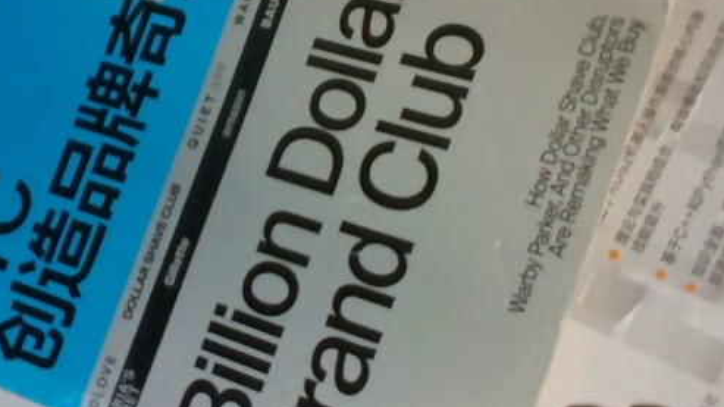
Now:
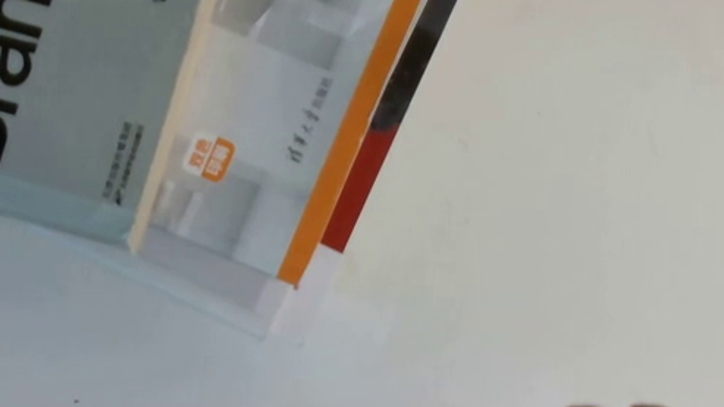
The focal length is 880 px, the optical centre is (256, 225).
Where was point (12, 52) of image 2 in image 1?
[349, 357]
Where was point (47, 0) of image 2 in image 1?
[389, 302]
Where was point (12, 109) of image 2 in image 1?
out of view
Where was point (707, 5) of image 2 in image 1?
out of view
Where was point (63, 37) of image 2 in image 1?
[405, 344]
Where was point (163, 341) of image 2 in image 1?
out of view
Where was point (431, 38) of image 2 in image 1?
out of view
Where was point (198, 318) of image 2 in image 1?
out of view
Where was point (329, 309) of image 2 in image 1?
out of view
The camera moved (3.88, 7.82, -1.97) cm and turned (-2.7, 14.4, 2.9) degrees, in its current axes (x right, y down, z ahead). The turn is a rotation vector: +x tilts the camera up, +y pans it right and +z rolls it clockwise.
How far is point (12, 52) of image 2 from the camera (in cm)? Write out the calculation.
Match in image 1: (349, 357)
Lens distortion: small
With the camera's turn undone = (349, 357) rotated by (2.7, -14.4, -2.9) degrees = (132, 316)
Disparity in y = 316 − 52 = 264 px
Pixels from centre = 316 − 225 = 91 px
Depth = (focal length × move down − pixels from centre × move ahead) / disparity = (880 × 7.82 − 91 × (-1.97)) / 264 = (6881.6 − (-179.27)) / 264 = 7060.87 / 264 = 26.7 cm
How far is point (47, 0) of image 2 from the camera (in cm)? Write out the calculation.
Match in image 1: (389, 302)
Lens distortion: small
With the camera's turn undone = (389, 302) rotated by (2.7, -14.4, -2.9) degrees = (169, 259)
Disparity in y = 259 − 0 = 259 px
Pixels from centre = 259 − 225 = 34 px
Depth = (focal length × move down − pixels from centre × move ahead) / disparity = (880 × 7.82 − 34 × (-1.97)) / 259 = (6881.6 − (-66.98)) / 259 = 6948.58 / 259 = 26.8 cm
